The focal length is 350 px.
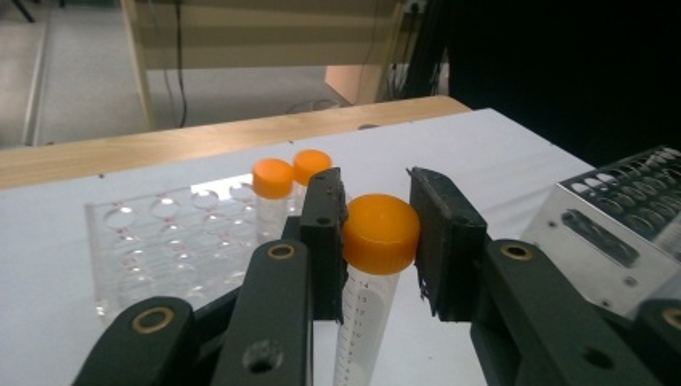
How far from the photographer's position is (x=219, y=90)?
2053 mm

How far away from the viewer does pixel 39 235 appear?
0.873ft

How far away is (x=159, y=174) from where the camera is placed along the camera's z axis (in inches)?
13.54

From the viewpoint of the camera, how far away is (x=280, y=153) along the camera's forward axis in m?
0.405

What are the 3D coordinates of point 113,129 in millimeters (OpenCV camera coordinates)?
(-1024, -287, 1564)

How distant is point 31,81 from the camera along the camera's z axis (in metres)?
1.791

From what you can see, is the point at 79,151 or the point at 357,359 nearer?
the point at 357,359

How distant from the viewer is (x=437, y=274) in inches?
3.24

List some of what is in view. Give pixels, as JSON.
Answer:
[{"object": "clear tube", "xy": [381, 234]}]

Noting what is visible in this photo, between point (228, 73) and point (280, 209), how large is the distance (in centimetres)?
235.3

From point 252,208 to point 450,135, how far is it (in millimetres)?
372

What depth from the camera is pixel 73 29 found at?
96.62 inches

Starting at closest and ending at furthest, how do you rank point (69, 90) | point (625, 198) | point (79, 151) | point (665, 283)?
point (665, 283)
point (625, 198)
point (79, 151)
point (69, 90)

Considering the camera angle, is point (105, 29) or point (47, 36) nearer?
point (47, 36)

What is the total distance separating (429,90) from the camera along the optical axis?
1584 millimetres

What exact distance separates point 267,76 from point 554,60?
1765 millimetres

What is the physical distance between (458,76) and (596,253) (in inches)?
51.64

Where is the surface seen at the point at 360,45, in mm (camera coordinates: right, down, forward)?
(98, -707, 1673)
